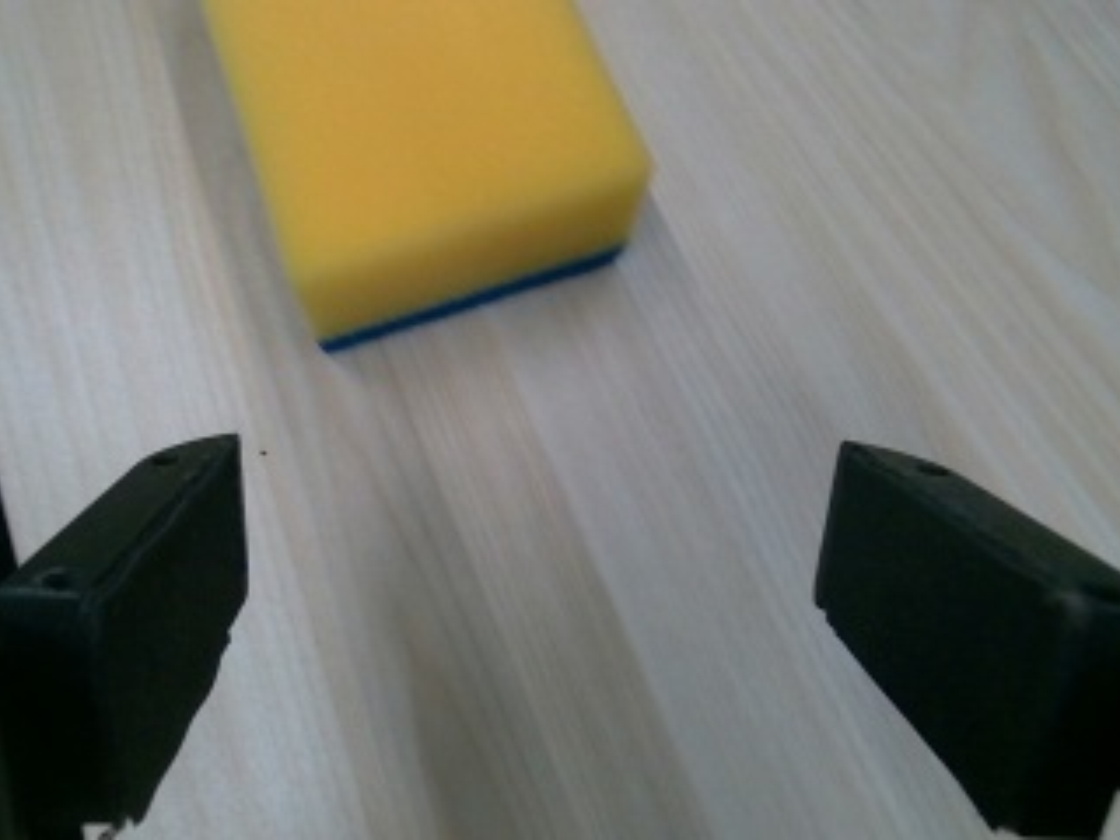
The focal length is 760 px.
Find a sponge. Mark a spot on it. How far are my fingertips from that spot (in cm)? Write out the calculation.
Where the fingertips would meet: pixel (517, 463), depth ≈ 11.2 cm
Sponge: pixel (449, 159), depth ≈ 13.7 cm
Forward = object depth - fingertip depth = 13.7 - 11.2 = 2.5 cm
Right of the fingertips ≈ -1.0 cm
Down from the fingertips ≈ -5.3 cm
Total distance = sqrt(forward^2 + right^2 + down^2) = sqrt(2.5^2 + (-1.0)^2 + (-5.3)^2) = 5.9 cm
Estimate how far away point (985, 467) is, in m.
0.155
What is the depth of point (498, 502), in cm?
15.5
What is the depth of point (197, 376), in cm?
16.3
